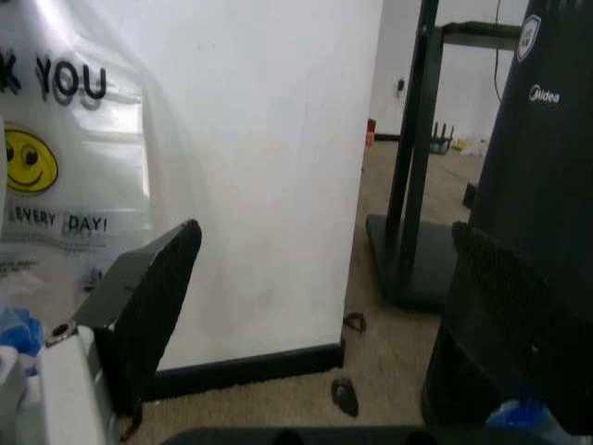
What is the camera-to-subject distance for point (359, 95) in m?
0.519

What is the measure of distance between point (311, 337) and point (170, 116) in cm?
42.5

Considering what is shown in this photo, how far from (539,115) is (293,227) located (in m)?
0.377

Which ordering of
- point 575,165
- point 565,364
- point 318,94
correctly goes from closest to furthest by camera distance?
point 565,364 → point 575,165 → point 318,94

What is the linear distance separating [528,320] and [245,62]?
446mm

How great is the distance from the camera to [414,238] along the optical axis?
921 mm

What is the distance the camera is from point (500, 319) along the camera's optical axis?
95 mm

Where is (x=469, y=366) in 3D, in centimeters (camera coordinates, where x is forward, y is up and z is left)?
(47.6, -16.9, -28.0)

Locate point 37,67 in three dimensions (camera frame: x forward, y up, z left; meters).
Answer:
(0.362, 0.144, 0.310)

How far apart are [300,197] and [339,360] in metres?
0.310

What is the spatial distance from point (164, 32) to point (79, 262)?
270 mm

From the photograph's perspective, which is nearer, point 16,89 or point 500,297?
point 500,297

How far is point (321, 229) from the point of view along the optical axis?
57.5cm

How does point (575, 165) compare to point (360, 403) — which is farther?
point (360, 403)

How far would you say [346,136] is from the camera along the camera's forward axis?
534 mm

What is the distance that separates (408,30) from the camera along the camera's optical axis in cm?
265.1

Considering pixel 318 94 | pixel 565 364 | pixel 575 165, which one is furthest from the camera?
pixel 318 94

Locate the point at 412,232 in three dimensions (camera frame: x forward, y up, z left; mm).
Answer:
(911, -16, -361)

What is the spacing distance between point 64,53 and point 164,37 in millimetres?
120

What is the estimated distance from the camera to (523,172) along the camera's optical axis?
0.398 m

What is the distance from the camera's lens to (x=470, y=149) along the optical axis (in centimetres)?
285.8

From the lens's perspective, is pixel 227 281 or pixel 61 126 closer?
pixel 61 126

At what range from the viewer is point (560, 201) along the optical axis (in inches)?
14.56
